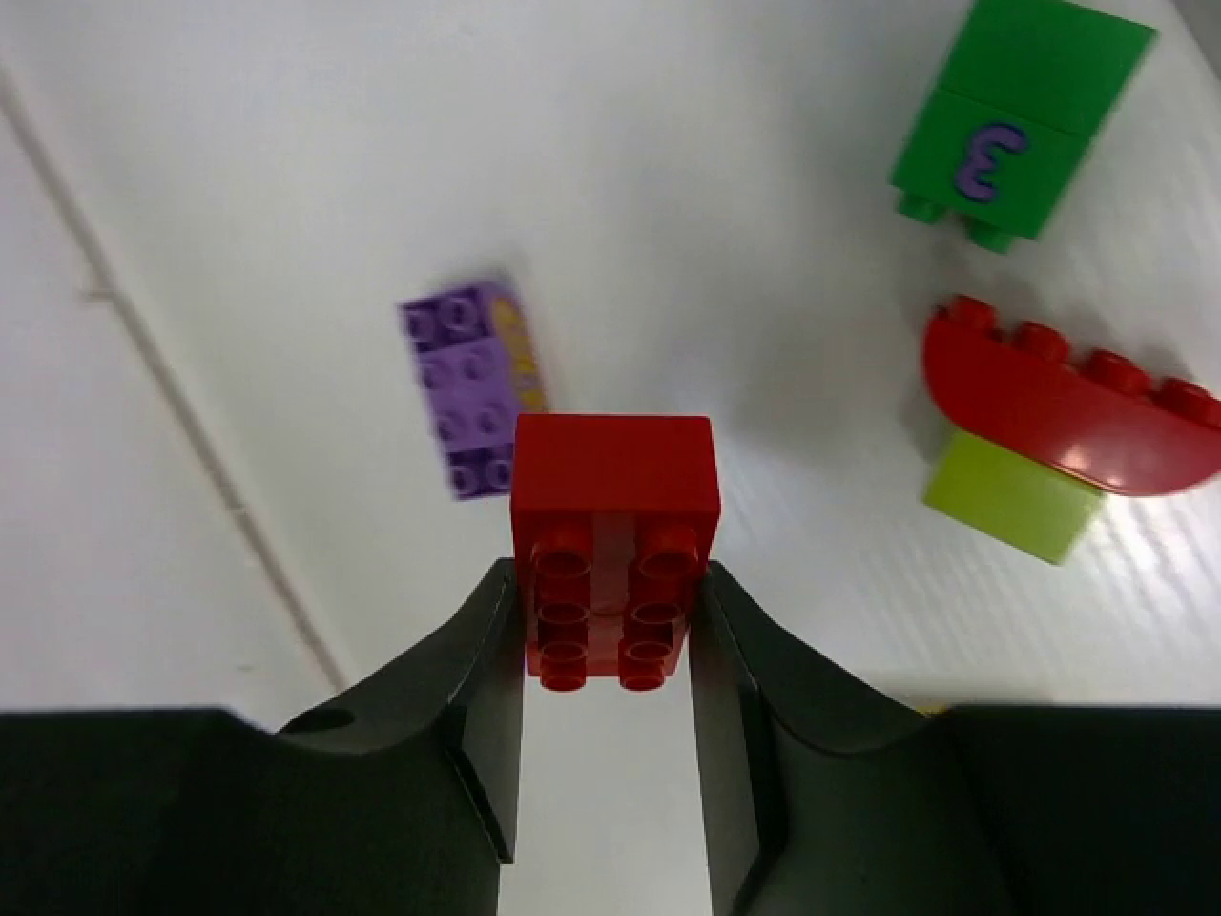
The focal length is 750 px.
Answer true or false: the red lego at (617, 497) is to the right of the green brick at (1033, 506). false
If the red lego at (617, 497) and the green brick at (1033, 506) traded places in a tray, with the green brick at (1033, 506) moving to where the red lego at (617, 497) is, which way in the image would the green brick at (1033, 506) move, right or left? left
